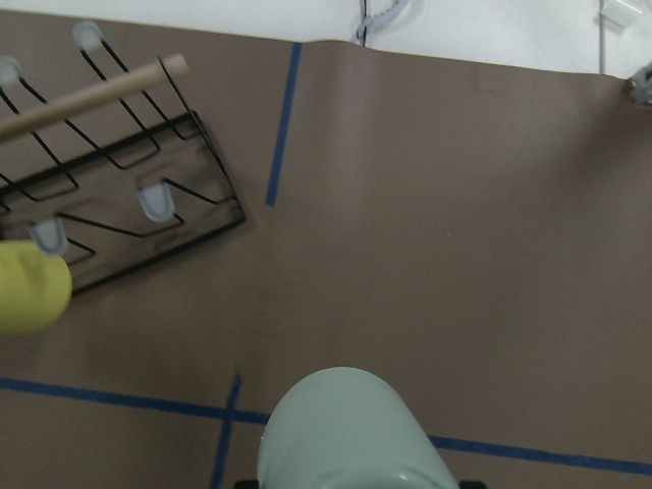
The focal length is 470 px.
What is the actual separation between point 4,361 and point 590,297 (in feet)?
1.878

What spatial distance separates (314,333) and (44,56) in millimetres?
433

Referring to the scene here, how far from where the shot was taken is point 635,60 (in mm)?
538

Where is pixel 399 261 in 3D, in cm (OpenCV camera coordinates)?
(7.3, 1.4, 47.4)

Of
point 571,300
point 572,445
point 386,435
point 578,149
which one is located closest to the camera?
point 386,435

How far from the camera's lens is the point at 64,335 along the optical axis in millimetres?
459

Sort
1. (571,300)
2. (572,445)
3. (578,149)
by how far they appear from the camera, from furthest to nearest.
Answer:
(578,149) → (571,300) → (572,445)

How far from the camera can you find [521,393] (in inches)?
17.54

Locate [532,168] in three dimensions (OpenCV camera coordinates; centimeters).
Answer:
(21.5, -8.2, 49.6)

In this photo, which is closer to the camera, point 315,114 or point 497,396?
point 497,396

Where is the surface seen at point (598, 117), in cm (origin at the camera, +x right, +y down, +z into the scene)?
(29.3, -14.0, 50.9)

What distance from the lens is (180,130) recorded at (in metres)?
0.506

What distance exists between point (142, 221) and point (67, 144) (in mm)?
123

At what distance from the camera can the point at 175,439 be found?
43.7 cm

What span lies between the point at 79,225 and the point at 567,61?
56.4cm

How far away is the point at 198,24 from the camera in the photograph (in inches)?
22.03

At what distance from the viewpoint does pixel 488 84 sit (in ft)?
1.703

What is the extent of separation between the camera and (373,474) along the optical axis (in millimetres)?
132

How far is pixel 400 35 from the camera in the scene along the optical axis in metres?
0.561

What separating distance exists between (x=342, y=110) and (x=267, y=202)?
13.1 cm

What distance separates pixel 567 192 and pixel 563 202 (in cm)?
1.2

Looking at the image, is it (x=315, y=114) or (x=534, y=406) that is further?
(x=315, y=114)

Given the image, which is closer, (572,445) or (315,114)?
(572,445)
